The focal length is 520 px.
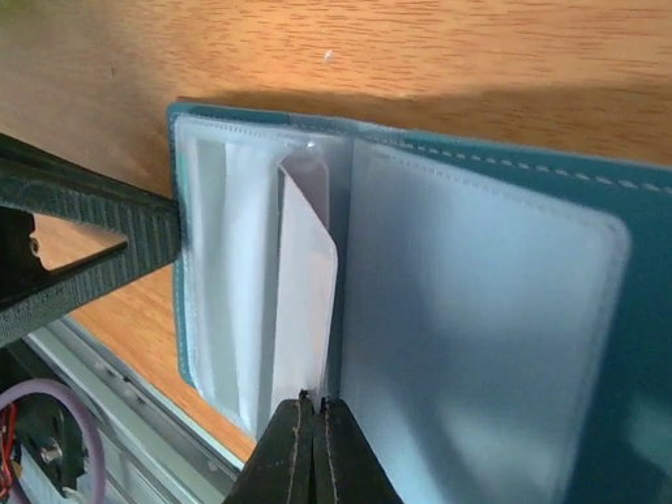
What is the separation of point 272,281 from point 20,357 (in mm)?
240

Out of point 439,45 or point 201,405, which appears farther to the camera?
point 201,405

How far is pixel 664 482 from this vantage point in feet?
0.278

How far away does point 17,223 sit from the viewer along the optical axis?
0.163 m

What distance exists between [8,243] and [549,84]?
0.531 feet

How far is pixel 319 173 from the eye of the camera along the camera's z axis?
0.354 feet

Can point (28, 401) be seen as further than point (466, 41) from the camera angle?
Yes

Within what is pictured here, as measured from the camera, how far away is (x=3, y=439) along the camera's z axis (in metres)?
0.292

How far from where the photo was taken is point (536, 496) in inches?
3.84

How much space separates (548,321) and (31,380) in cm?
28.5

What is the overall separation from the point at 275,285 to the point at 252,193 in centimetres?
2.4

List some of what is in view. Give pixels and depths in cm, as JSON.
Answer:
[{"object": "whitish credit card", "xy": [307, 281], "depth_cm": 11.0}, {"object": "card holder", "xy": [496, 366], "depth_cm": 9.8}]

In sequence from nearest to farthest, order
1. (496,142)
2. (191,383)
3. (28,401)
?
(496,142) → (191,383) → (28,401)

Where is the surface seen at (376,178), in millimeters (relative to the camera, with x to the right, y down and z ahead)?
(9, -16, 112)

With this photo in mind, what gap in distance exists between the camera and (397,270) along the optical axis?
0.111 m

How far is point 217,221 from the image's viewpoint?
14.3 cm

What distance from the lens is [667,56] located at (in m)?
0.085

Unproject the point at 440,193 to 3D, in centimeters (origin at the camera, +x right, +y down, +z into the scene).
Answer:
(2.0, -1.1, 10.1)
